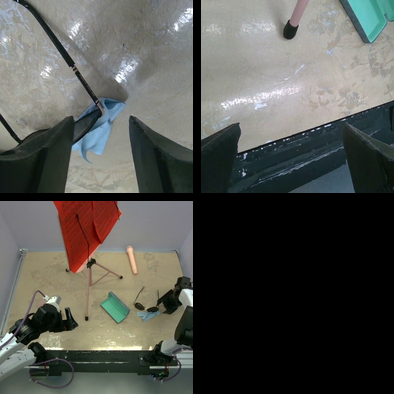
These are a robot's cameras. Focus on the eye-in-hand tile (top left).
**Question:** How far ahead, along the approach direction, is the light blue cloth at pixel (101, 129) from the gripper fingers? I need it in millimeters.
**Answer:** 29

